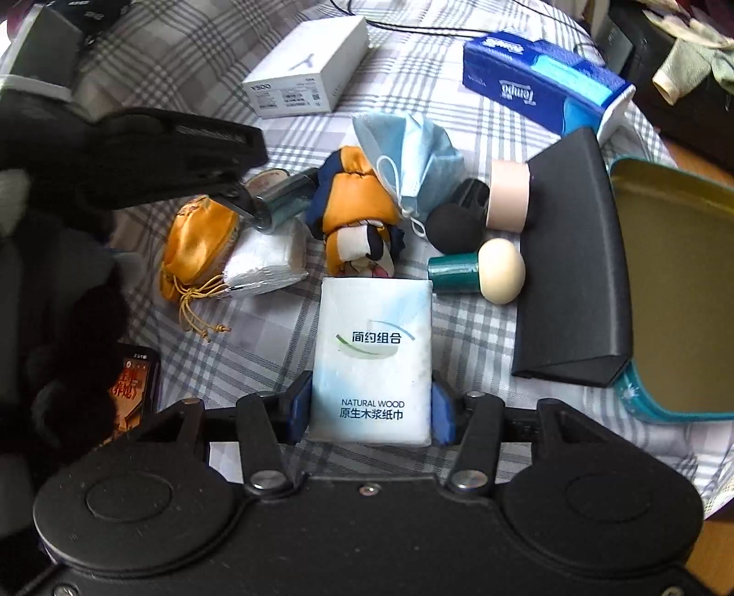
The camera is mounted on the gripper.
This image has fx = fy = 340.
From the camera's viewpoint, the closer of the point at column 649, row 277 and the plaid cloth at column 459, row 119 is the point at column 649, row 277.
Looking through the camera, the point at column 502, row 134 is about 27.0 cm away.
A straight line from the plaid cloth at column 459, row 119 to the point at column 223, row 229 would be 23.1 cm long.
The point at column 381, row 560 appears at a camera distance of 3.9 cm.
Of the pair the point at column 223, row 229 and the point at column 184, row 155, the one farther out is the point at column 223, row 229.
The range from the camera to the point at column 316, row 146 is 29.7 cm.
